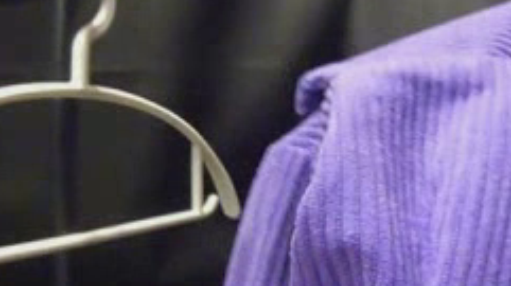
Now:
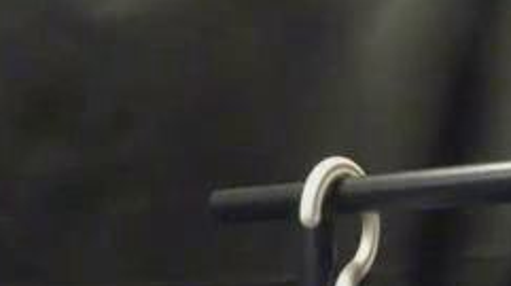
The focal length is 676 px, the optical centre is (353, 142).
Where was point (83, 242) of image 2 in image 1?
out of view
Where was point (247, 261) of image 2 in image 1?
[33, 54]
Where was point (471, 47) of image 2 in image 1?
out of view
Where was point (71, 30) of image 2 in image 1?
out of view
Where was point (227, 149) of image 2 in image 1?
out of view
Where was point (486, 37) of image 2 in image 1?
out of view
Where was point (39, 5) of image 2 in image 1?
out of view
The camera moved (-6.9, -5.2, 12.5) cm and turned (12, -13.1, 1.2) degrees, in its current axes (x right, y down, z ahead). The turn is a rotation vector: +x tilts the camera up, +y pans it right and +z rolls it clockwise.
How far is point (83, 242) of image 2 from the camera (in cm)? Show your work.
In image 1: out of view, so can't triangulate
Estimated depth ≈ 35.6 cm
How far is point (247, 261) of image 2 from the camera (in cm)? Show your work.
In image 1: (33, 54)
Lens distortion: too large to triangulate
Estimated depth ≈ 42.8 cm
